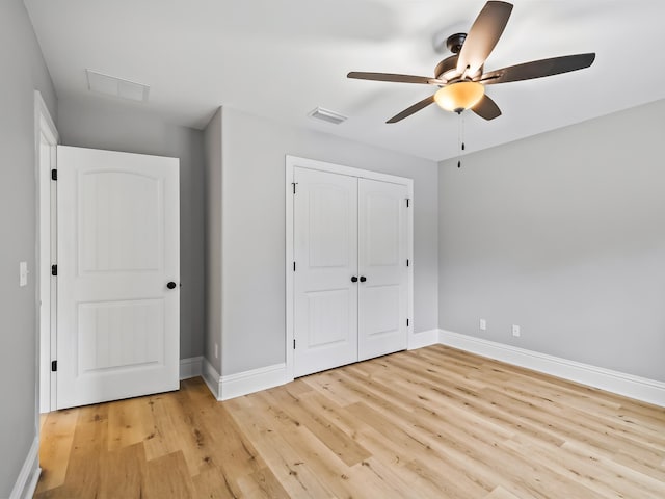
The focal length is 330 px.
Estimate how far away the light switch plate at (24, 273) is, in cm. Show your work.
Edges: (23, 261), (23, 286)
Actual size ≈ 12.4 cm
Size in the image = 286 - 261 = 25 px
Depth = focal length × actual size / size in the image = 330 × 12.4 / 25 = 163.7 cm
